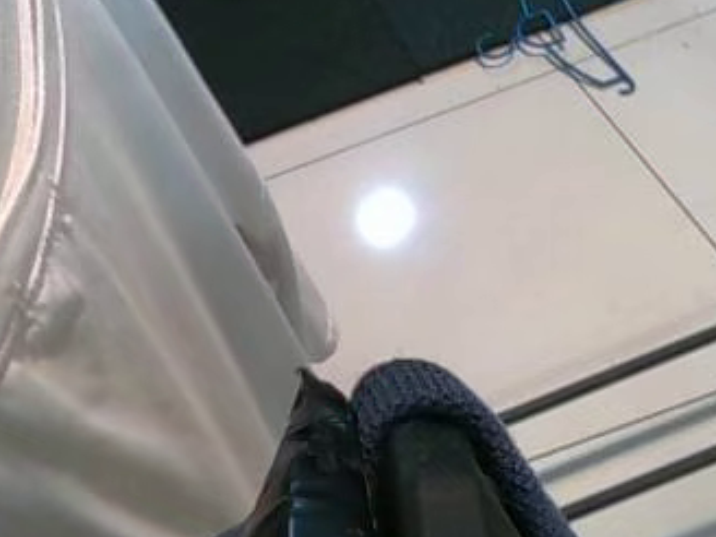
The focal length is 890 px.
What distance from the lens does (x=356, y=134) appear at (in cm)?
119.3

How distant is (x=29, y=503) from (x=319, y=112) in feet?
3.495

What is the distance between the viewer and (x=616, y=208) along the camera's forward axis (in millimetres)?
1055

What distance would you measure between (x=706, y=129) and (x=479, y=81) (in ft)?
0.934

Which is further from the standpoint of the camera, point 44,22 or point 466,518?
point 44,22

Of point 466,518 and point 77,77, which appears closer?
point 466,518

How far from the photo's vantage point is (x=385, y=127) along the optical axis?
3.914ft

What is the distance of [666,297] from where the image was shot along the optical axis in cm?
97.5

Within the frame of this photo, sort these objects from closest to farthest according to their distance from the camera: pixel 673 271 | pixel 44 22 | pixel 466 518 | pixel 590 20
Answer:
pixel 466 518 → pixel 44 22 → pixel 673 271 → pixel 590 20

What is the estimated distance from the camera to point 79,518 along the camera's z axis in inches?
7.92

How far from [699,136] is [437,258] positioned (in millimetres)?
341

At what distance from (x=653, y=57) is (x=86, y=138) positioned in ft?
3.475

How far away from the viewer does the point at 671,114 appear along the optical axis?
1.126 metres

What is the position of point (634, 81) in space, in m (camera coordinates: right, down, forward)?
(0.342, -0.231, 1.168)

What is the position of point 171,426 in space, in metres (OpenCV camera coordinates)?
(-0.055, 0.047, 0.254)

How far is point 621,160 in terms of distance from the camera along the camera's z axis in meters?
1.095

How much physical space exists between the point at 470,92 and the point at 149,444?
102.4cm

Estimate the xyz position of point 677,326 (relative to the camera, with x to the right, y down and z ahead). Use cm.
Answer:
(32.7, 6.2, 95.3)

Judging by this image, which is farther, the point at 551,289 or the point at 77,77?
the point at 551,289

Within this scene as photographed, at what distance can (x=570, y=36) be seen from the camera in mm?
1235

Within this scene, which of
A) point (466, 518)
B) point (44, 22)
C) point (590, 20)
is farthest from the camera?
point (590, 20)

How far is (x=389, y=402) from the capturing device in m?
0.085

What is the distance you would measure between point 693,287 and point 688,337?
70 millimetres
